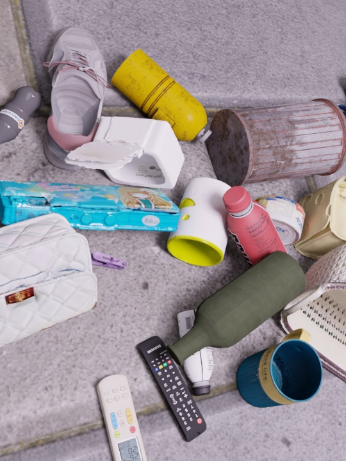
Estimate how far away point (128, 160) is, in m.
0.736
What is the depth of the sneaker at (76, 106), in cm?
83.6
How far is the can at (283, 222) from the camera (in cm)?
92.3
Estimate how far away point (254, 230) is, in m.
0.821
